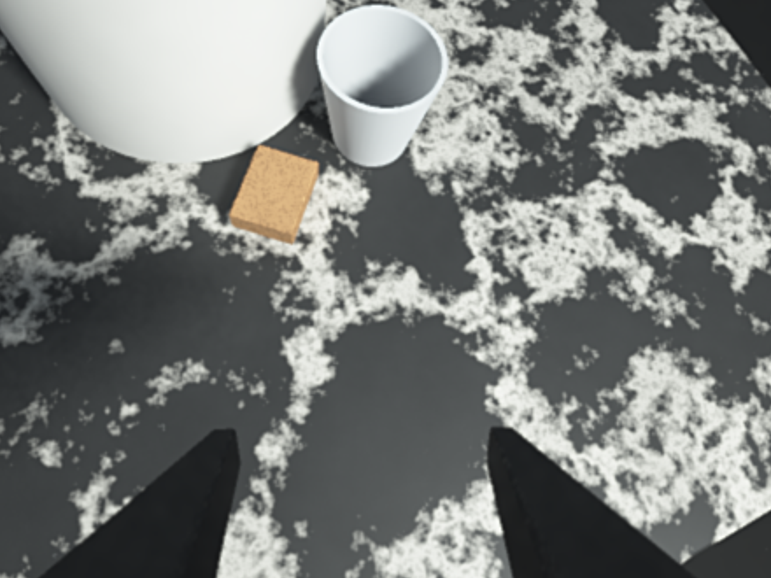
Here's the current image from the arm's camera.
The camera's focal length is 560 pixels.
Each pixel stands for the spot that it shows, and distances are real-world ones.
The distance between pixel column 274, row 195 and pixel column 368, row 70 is 105 mm.
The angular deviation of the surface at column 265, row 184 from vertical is 90°.
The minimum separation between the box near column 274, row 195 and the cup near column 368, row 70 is 21 mm.
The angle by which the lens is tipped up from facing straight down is 19°.
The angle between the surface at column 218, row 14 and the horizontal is 89°.
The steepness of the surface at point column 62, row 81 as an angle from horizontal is 89°.
